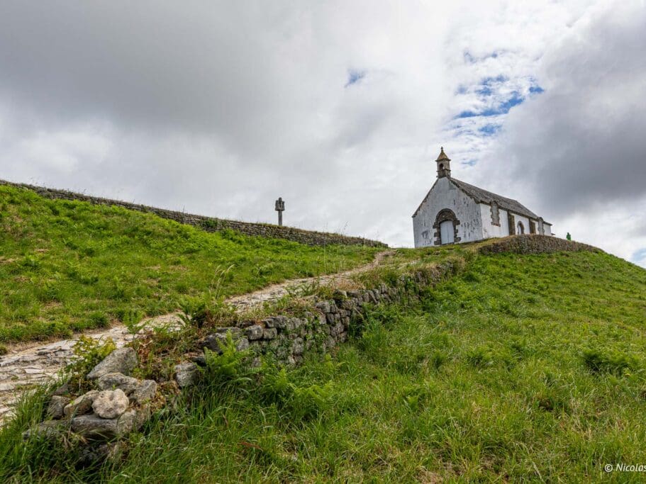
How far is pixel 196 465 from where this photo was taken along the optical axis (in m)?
3.14

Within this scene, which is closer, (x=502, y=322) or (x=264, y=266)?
(x=502, y=322)

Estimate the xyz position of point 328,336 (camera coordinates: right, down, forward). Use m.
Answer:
(0.10, 1.58, 6.30)

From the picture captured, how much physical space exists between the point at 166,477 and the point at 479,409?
3.16 metres

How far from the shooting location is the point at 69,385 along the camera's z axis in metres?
3.34

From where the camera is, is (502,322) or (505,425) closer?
(505,425)

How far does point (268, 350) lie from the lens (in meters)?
4.95

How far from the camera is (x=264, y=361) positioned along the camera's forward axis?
4.57m

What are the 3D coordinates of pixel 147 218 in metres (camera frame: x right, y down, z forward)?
(-7.05, -0.93, 15.31)

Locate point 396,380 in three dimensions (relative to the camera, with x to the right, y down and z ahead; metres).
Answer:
(0.98, 1.85, 5.02)

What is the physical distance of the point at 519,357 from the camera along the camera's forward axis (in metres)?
6.09

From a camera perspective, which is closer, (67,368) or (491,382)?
(67,368)

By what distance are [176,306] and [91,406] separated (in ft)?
18.0

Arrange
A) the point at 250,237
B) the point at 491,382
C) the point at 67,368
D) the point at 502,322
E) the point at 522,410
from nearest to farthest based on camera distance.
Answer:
the point at 67,368 < the point at 522,410 < the point at 491,382 < the point at 502,322 < the point at 250,237

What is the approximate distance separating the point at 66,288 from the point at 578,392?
968 centimetres

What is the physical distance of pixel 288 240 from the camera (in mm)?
20466

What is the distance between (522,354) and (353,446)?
4001 mm

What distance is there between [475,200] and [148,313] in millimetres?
25579

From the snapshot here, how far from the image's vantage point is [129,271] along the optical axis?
10.2m

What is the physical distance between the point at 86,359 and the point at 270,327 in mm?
2155

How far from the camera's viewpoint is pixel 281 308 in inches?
233

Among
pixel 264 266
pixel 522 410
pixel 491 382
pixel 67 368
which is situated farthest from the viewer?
pixel 264 266

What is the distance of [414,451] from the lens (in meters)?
3.61
